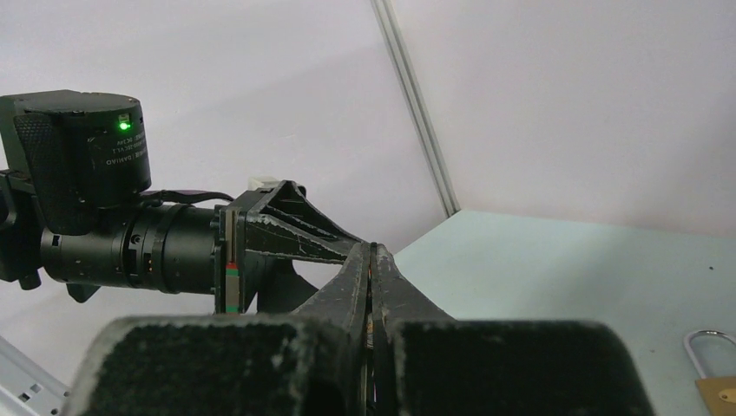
Query: Can you measure the surface at [292, 50] to the surface at [428, 253]? Answer in mm.
Result: 506mm
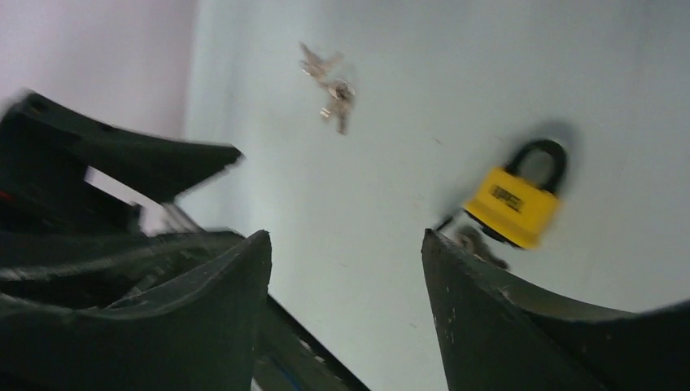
Query: Can you measure the surface at [45, 177] to the surface at [95, 203]? Answer in mm.
Result: 30mm
